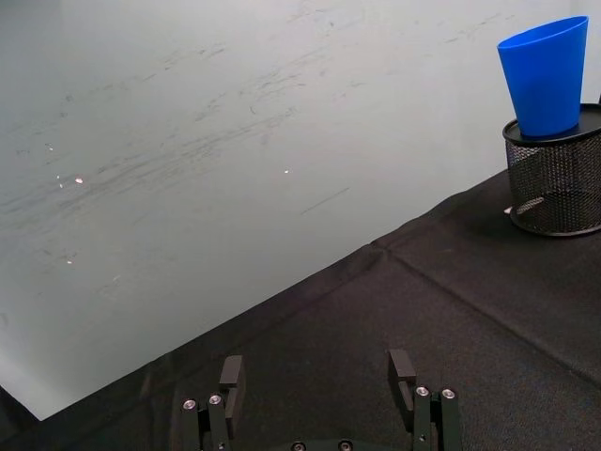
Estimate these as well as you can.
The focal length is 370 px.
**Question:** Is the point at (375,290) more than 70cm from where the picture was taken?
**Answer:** nope

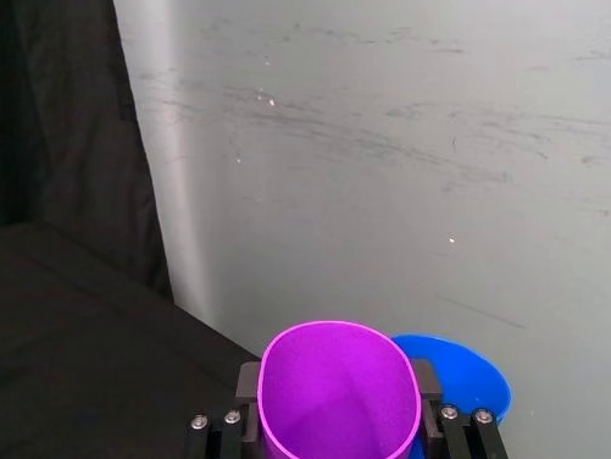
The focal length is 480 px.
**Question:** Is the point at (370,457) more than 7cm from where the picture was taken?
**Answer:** yep

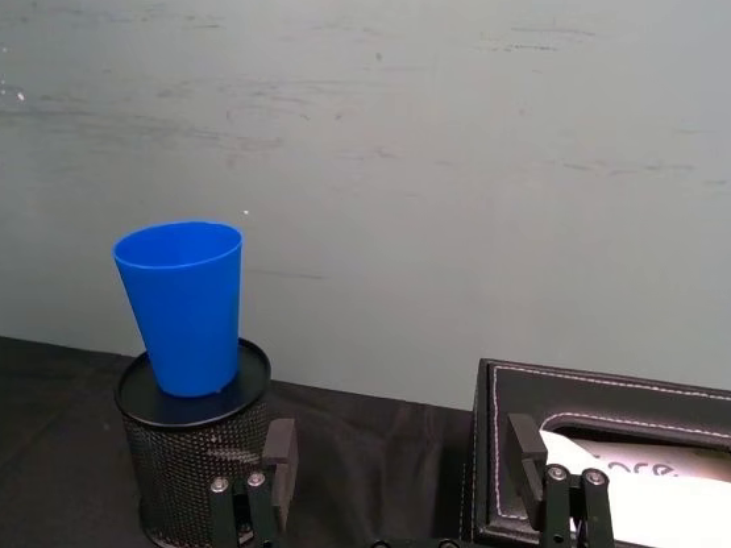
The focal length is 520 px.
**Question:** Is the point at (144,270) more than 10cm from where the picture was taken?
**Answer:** yep

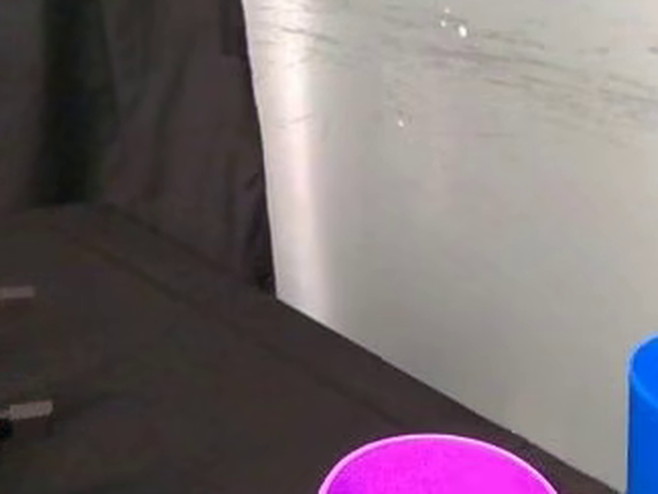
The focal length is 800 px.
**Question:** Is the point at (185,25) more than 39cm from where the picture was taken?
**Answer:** yep

